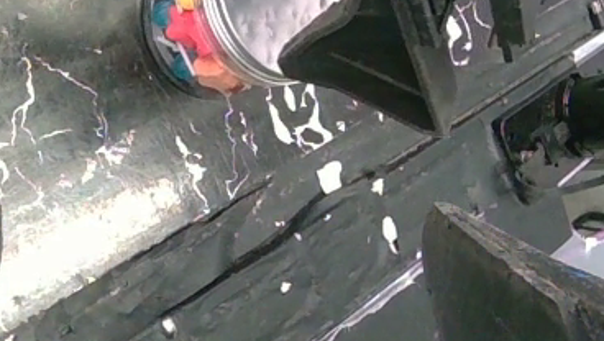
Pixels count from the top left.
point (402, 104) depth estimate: 28.0 centimetres
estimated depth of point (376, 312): 45.6 centimetres
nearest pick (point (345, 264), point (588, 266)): Point (345, 264)
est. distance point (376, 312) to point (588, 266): 24.3 centimetres
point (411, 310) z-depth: 47.5 centimetres
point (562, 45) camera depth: 62.4 centimetres
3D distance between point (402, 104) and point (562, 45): 39.7 centimetres
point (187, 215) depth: 37.6 centimetres
